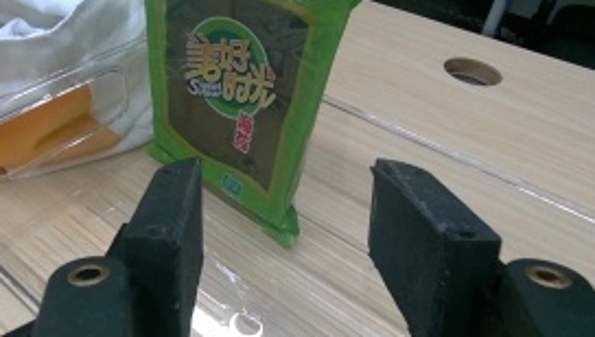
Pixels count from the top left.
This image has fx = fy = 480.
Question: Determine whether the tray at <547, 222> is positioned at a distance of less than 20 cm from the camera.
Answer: No.

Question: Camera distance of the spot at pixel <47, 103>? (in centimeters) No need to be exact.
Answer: About 23 cm.

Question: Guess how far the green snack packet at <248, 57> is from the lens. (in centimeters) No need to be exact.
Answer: About 22 cm.

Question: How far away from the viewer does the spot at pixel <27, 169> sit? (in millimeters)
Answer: About 266 mm.

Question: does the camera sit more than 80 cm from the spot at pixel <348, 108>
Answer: No.

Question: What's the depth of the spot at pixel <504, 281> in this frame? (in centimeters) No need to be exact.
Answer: About 7 cm.

